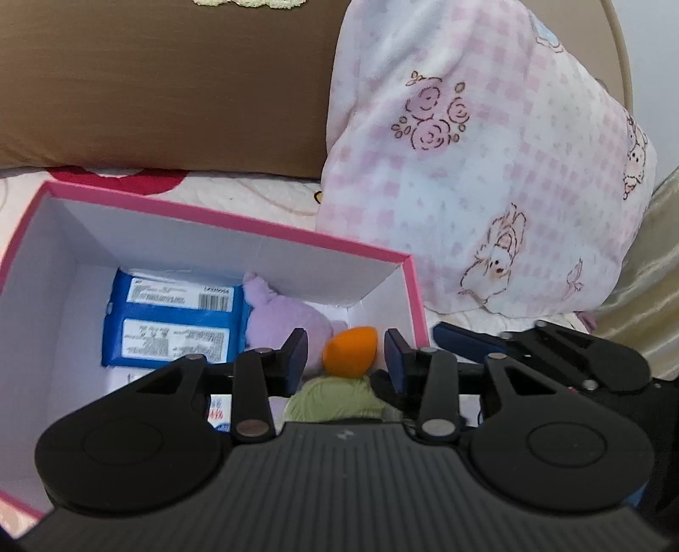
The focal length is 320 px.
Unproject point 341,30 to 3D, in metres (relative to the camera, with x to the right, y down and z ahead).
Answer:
(0.001, -0.196, 0.218)

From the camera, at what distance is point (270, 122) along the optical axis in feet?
0.912

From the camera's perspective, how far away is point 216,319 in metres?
0.235

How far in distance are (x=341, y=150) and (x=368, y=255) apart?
0.108 m

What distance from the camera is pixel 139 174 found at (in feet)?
0.933

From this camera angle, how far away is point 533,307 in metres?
0.426

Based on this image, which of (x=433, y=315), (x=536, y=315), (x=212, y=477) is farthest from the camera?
(x=536, y=315)

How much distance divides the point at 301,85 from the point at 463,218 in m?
0.203

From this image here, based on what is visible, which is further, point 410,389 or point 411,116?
point 411,116

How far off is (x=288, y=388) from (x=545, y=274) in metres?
0.421

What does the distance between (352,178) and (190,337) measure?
194 mm

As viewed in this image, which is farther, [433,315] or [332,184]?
[433,315]

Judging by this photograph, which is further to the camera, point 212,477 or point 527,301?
point 527,301

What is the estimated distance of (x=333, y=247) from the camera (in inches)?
9.02

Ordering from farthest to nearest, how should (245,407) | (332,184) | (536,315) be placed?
(536,315)
(332,184)
(245,407)

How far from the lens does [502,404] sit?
6.3 centimetres

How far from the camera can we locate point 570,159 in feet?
1.012

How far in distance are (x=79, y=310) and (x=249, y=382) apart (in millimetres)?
233

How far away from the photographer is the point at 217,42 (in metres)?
0.212

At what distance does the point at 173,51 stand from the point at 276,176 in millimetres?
187

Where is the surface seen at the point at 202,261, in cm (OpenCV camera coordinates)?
(-10.8, 0.0, 23.2)

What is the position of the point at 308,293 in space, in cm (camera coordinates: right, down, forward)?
(-2.9, 2.8, 28.2)

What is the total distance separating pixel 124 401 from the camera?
0.195 feet
